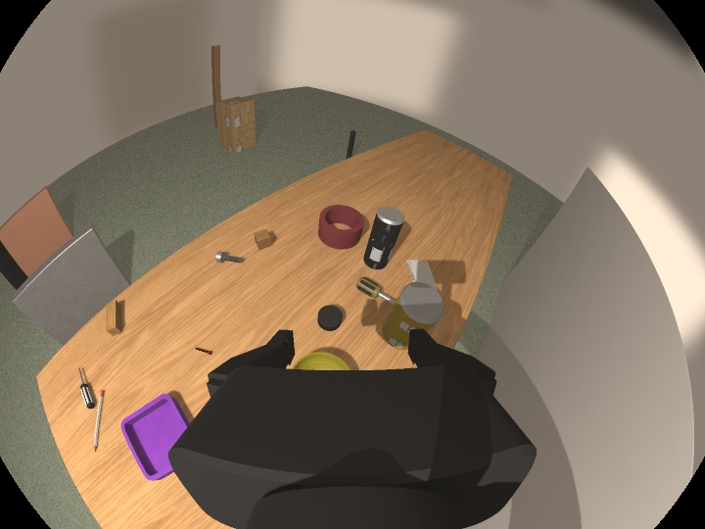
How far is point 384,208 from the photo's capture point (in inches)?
17.78

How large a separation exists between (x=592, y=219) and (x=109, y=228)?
291.4 centimetres

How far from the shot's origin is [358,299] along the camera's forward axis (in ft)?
1.56

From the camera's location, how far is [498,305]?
4.478ft

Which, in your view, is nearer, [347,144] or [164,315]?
[164,315]

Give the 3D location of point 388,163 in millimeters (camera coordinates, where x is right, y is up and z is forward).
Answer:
(135, 383, 886)

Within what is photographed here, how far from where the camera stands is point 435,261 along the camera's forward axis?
578 millimetres

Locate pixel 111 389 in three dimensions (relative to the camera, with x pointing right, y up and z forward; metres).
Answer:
(-0.424, -0.219, 0.250)

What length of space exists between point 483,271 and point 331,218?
40.8 centimetres

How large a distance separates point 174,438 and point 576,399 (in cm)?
78.5

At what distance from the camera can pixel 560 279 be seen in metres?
0.75

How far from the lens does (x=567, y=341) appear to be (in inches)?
20.20

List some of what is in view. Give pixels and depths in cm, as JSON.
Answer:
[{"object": "cylinder", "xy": [329, 317], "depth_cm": 41.6}, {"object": "can", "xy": [412, 313], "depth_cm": 34.1}, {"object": "block", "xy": [262, 239], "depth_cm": 49.6}, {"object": "card", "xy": [421, 272], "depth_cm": 54.5}, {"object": "tray", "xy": [155, 435], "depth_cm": 23.4}, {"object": "bolt", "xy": [225, 258], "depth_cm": 46.4}]

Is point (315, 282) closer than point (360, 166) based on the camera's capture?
Yes

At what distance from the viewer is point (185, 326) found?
369mm

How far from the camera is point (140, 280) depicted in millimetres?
401

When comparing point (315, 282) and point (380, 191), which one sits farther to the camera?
point (380, 191)

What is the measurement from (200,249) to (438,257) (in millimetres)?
560
